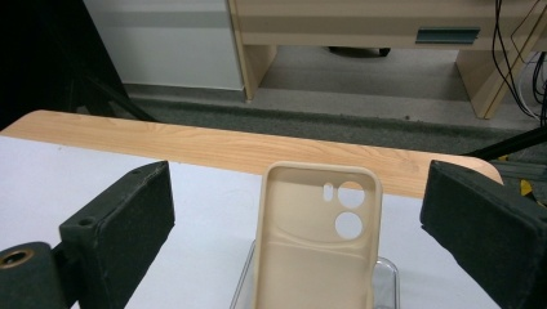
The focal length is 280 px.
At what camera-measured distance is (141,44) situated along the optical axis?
1488 millimetres

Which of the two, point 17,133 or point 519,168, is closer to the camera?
point 17,133

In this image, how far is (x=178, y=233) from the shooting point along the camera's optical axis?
29.9 centimetres

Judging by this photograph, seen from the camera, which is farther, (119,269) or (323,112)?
(323,112)

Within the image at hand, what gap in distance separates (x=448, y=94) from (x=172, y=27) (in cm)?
145.2

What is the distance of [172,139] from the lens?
0.448 meters

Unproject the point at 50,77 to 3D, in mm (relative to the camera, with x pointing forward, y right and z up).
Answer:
(1295, -1033, 355)

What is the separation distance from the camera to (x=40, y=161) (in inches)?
15.99

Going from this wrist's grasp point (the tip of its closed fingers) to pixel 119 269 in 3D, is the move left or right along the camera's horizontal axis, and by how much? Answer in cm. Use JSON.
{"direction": "left", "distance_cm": 4.5}

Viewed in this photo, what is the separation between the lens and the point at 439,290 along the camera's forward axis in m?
0.234

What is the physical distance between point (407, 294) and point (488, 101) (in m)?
1.391

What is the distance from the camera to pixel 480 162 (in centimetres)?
35.2

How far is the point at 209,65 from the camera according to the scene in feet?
4.844

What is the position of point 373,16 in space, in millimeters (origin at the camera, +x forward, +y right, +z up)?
(1120, 406, 555)

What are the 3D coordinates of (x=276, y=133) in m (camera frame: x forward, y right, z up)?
(1.377, 0.020, 0.101)

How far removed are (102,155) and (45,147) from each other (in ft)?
0.357

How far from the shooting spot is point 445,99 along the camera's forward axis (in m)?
1.435

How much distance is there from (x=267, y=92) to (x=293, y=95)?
16.2 cm

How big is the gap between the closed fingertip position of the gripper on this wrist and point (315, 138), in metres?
1.235

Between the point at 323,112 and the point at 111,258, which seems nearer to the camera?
the point at 111,258

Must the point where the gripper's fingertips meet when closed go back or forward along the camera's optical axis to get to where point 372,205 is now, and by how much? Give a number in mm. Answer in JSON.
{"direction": "forward", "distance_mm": 75}

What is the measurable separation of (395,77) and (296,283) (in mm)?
1673

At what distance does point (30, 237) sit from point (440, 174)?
1.328 ft

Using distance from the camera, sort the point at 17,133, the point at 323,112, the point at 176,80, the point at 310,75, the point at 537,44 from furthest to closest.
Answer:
the point at 310,75 > the point at 176,80 > the point at 323,112 > the point at 537,44 > the point at 17,133

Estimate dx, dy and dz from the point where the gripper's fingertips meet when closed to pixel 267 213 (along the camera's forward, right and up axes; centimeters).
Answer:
(9.0, -1.2, -3.6)

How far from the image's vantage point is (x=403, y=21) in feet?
3.615

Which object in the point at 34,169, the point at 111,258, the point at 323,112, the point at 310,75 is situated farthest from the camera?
the point at 310,75
